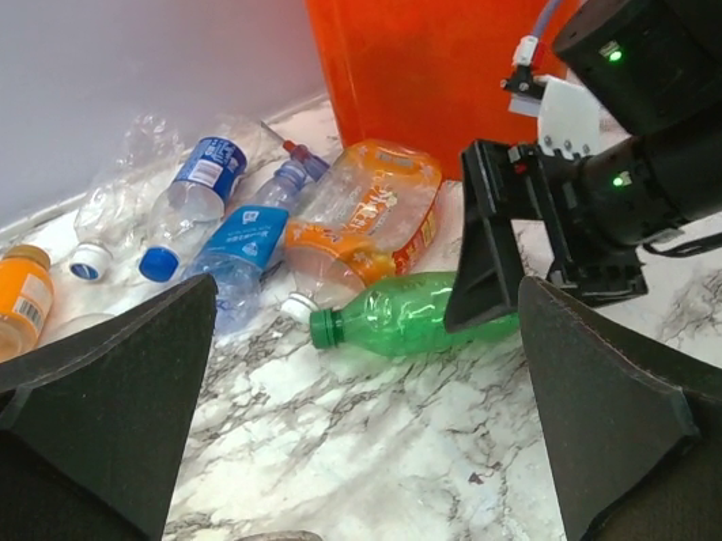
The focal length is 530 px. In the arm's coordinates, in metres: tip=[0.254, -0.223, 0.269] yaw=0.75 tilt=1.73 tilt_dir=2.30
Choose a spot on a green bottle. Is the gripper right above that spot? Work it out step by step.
Green bottle: at (393, 320)
Going straight down, the gripper lands: below the image
Gap right in the image ~ -0.011 m
Gap up in the image ~ 0.150 m
Image right, in the arm's axes = (cos(yaw), sin(yaw)) = (cos(0.75), sin(0.75)) = (0.732, 0.682)
Image up, in the arm's axes = (-sin(yaw), cos(yaw)) = (-0.682, 0.732)
Move = gap right * image right + gap up * image up = -0.011 * (0.732, 0.682) + 0.150 * (-0.682, 0.732) = (-0.110, 0.102) m
New position = tip + move = (0.254, -0.223) + (-0.110, 0.102) = (0.144, -0.121) m
Distance to move = sqrt((-0.110)**2 + 0.102**2) = 0.150 m
Lined up (within 0.02 m)? 0.150 >= 0.02, so no
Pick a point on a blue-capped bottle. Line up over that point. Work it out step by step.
Blue-capped bottle: at (188, 211)
Going straight down, the gripper lands: below the image
Gap right in the image ~ -0.215 m
Gap up in the image ~ 0.307 m
Image right, in the arm's axes = (cos(yaw), sin(yaw)) = (cos(0.75), sin(0.75)) = (0.732, 0.682)
Image up, in the arm's axes = (-sin(yaw), cos(yaw)) = (-0.682, 0.732)
Move = gap right * image right + gap up * image up = -0.215 * (0.732, 0.682) + 0.307 * (-0.682, 0.732) = (-0.367, 0.078) m
New position = tip + move = (0.254, -0.223) + (-0.367, 0.078) = (-0.113, -0.145) m
Distance to move = sqrt((-0.367)**2 + 0.078**2) = 0.375 m
Lined up before moving (within 0.02 m)? 0.375 >= 0.02, so no
